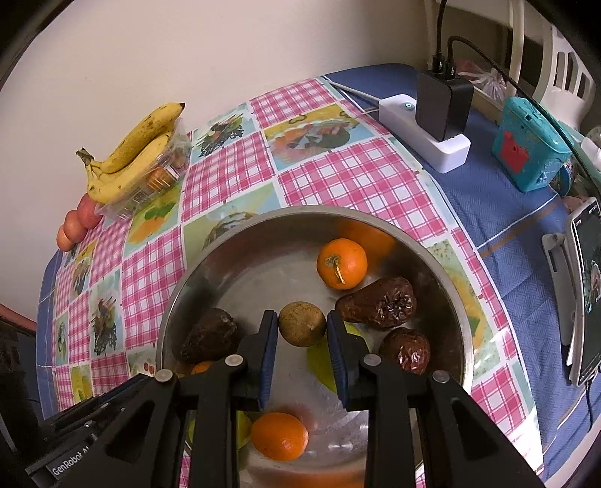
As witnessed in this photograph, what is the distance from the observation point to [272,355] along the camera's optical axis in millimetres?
97

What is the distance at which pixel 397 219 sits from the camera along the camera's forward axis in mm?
183

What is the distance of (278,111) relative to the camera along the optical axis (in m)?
0.305

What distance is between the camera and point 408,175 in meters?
0.188

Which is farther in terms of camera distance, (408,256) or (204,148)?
(204,148)

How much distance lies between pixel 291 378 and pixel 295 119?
1.031ft

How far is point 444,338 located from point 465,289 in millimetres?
52

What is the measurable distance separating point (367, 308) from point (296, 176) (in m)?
0.148

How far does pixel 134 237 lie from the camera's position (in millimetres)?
271

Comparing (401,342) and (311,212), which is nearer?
(401,342)

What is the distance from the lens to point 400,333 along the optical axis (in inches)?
5.06

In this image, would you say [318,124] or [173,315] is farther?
[318,124]

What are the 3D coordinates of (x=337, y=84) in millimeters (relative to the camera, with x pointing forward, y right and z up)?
(293, 61, 282)

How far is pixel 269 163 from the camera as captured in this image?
240 mm

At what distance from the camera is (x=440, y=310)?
12.7cm

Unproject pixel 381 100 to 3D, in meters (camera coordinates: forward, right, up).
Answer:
(0.219, 0.100, 0.192)

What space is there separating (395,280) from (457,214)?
10.0 cm
